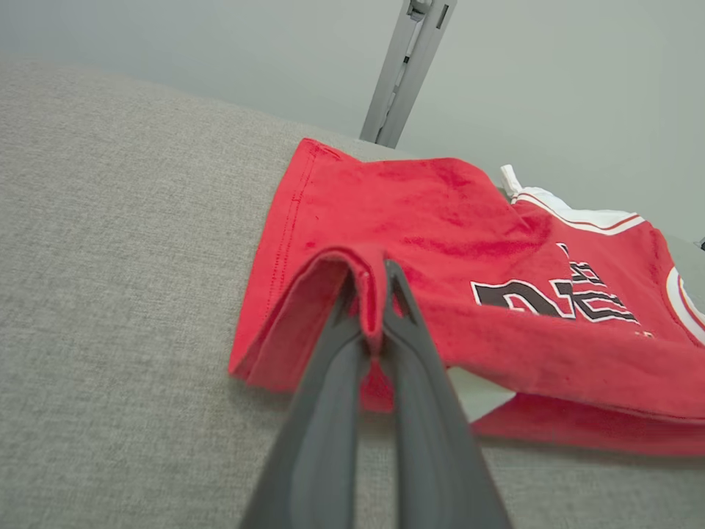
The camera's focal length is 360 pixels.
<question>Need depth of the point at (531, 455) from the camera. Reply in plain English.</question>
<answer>The range from the camera to the point at (531, 455) is 0.172 m.</answer>
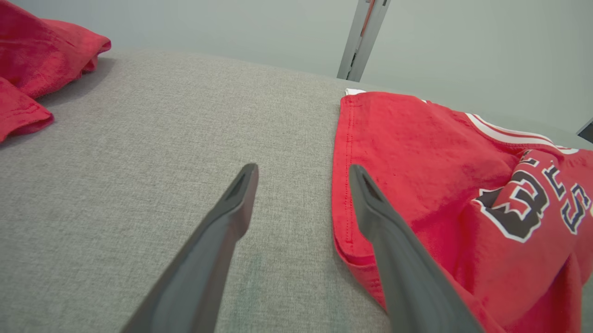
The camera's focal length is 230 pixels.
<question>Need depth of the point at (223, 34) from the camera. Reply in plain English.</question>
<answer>The range from the camera to the point at (223, 34) is 0.601 m.</answer>
